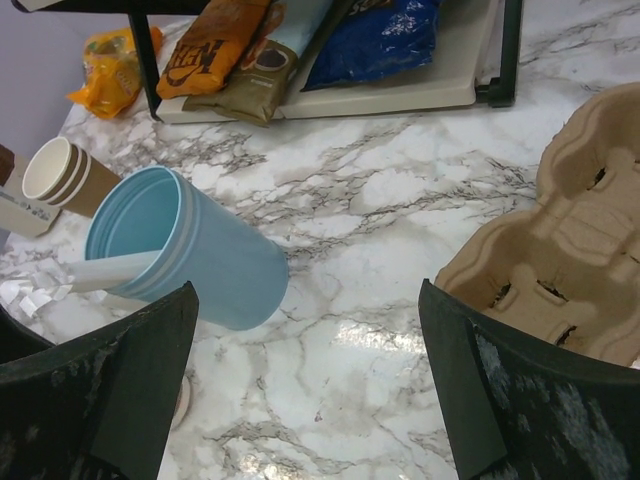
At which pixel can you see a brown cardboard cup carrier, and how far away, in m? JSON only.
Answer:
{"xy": [570, 250], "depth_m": 0.231}

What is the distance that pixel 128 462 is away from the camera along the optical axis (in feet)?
0.32

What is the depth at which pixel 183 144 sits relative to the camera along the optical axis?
1.910 feet

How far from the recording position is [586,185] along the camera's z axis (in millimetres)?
273

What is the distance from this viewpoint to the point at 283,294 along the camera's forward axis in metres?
0.41

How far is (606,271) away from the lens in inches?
8.77

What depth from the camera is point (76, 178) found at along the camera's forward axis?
18.99 inches

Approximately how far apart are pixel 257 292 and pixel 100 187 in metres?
0.30

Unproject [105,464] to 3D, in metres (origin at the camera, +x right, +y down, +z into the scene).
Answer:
(-0.048, 0.050, 0.086)

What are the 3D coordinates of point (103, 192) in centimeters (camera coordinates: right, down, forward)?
(-29.4, -6.6, 52.2)

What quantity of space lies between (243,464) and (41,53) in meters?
0.88

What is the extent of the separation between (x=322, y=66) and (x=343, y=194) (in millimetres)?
150

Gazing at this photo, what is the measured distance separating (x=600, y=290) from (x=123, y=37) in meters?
0.80

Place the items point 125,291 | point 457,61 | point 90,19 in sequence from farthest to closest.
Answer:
point 90,19 > point 457,61 > point 125,291

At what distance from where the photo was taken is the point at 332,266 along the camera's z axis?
0.39 m

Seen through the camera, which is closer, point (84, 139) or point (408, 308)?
point (408, 308)

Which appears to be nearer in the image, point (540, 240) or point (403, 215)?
point (540, 240)

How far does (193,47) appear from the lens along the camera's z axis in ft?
1.73
